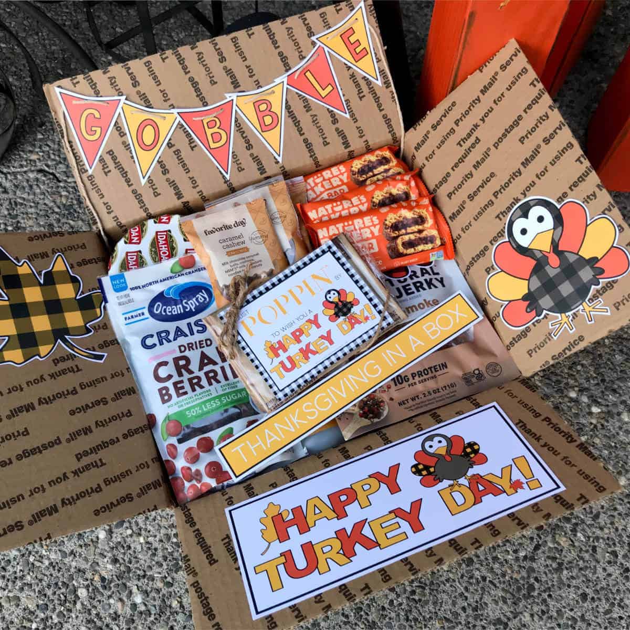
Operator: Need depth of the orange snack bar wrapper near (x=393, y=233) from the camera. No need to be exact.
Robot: 69 cm
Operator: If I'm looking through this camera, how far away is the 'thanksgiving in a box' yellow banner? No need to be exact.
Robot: 62 cm
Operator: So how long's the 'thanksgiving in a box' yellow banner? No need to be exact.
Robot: 25 cm
